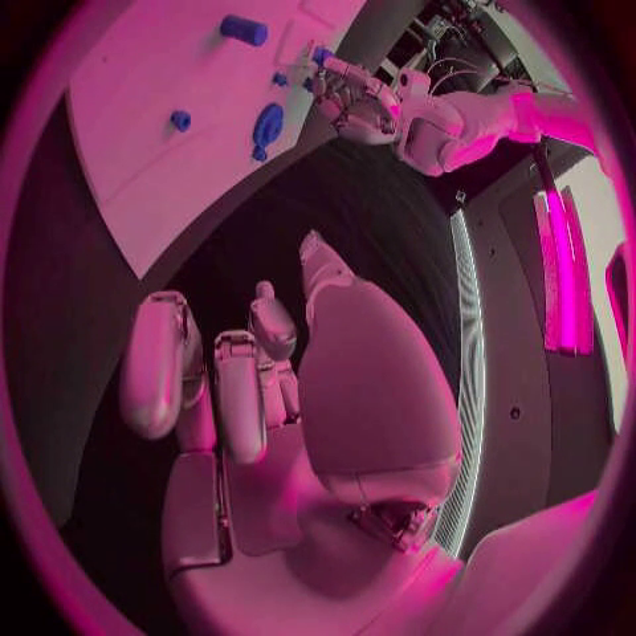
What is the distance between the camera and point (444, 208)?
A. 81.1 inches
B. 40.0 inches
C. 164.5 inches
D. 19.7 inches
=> A
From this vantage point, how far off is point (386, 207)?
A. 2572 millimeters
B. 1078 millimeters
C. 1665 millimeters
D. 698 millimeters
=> B
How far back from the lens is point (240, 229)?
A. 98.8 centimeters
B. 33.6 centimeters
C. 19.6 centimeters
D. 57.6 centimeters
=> B
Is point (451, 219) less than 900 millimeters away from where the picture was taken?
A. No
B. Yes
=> A
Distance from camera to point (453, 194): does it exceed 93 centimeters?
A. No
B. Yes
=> B
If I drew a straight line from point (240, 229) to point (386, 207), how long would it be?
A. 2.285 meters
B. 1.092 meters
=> B
